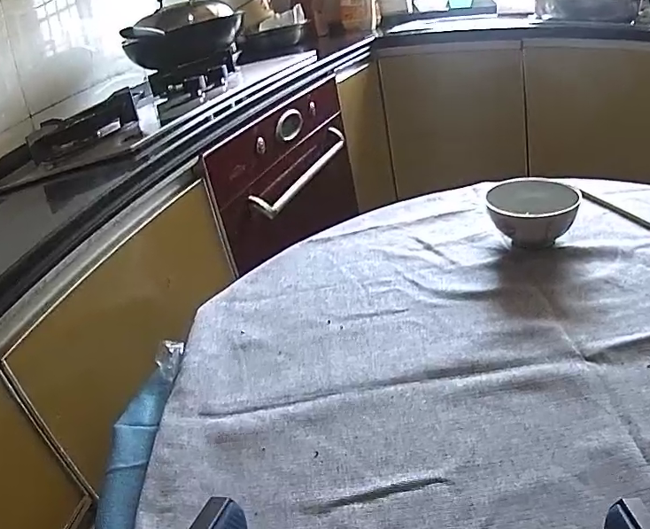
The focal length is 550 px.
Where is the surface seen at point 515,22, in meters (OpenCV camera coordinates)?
(0.539, -0.762, 1.478)

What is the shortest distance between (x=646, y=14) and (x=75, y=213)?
5.527ft

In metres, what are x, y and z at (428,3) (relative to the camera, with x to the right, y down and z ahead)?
(0.357, -1.048, 1.955)

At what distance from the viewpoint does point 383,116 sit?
5.347 feet

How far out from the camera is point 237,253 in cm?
87.2

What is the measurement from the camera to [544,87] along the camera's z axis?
56.26 inches

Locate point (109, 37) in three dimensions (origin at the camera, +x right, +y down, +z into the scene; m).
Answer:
(-0.599, -0.628, 1.311)

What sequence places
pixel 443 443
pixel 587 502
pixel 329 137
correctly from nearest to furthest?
pixel 587 502
pixel 443 443
pixel 329 137

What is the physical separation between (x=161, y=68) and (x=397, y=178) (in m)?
0.844

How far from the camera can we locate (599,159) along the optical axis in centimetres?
145.3

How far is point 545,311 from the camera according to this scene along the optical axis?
0.496 meters

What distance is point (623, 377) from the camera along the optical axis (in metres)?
0.396

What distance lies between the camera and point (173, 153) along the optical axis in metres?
0.724

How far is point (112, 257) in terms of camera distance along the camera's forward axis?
0.617m

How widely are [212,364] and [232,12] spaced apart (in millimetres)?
988

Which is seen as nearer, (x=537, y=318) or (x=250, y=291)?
(x=537, y=318)

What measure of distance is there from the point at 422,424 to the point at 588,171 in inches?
53.00

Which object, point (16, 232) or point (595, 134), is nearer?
point (16, 232)

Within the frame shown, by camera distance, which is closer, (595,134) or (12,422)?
(12,422)

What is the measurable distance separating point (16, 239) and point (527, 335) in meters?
0.555

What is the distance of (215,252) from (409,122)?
99.3 cm

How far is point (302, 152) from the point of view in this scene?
108.4 centimetres

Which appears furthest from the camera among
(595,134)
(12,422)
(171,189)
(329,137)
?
(595,134)
